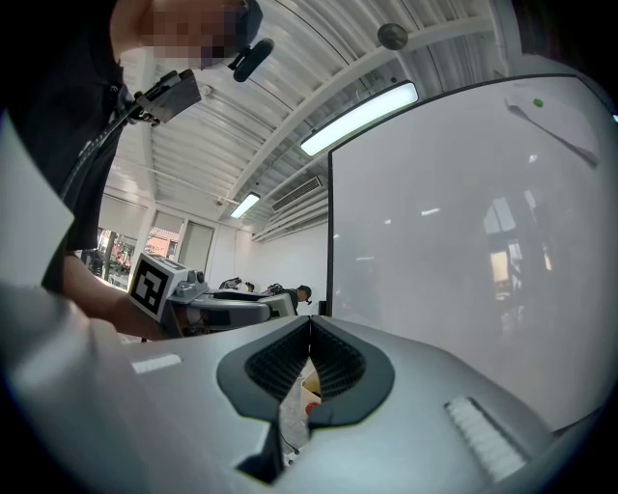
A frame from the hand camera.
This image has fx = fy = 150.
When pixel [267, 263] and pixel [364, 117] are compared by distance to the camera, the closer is pixel [364, 117].
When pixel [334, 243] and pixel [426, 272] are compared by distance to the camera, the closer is pixel [426, 272].
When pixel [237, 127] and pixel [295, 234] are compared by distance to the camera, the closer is pixel [237, 127].
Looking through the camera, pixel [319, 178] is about 6.4 ft away.
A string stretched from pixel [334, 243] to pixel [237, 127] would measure 6.3 ft.
